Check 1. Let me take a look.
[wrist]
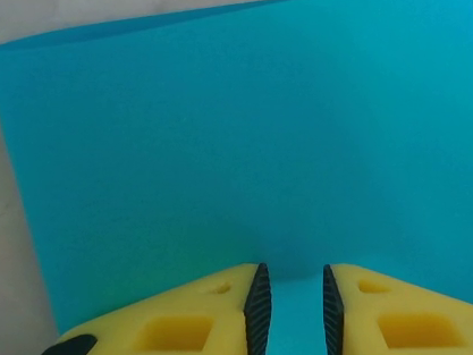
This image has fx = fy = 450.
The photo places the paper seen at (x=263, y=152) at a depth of 0.079 m.
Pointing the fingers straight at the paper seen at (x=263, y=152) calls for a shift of 0.005 m left and 0.032 m up.
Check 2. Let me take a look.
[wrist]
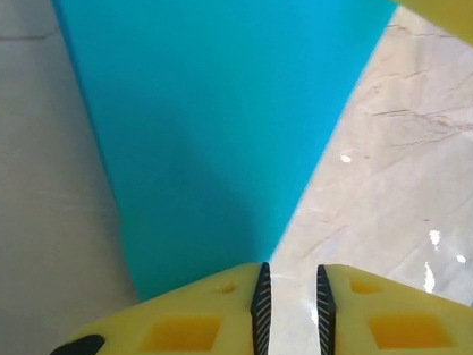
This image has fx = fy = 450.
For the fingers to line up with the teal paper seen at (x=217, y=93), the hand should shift 0.014 m left.
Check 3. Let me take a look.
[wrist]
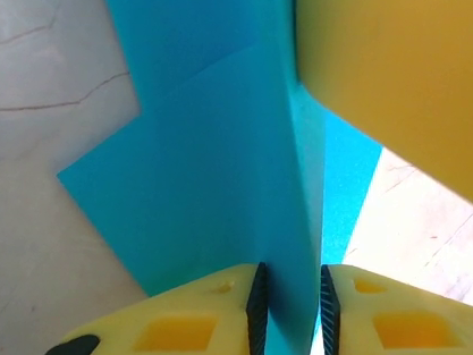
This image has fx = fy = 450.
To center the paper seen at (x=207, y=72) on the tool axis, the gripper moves 0.015 m left and 0.046 m up.
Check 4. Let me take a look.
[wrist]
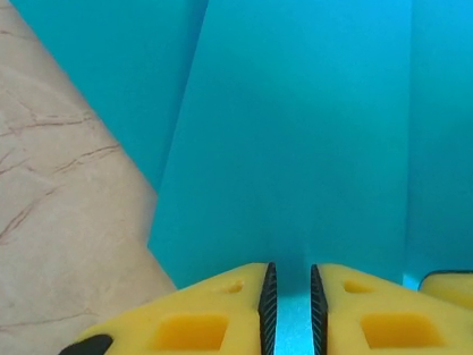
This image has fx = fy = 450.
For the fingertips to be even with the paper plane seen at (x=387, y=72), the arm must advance 0.019 m.
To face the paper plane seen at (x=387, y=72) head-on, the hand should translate 0.020 m right and 0.040 m up.
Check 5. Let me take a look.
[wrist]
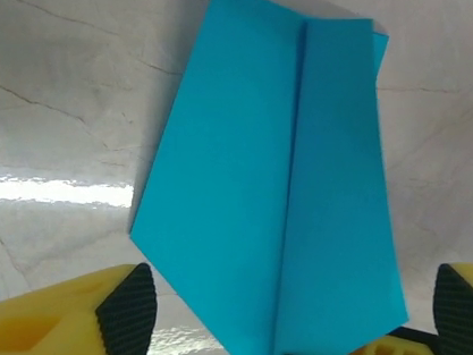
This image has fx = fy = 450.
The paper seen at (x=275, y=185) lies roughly 0.079 m from the fingertips.
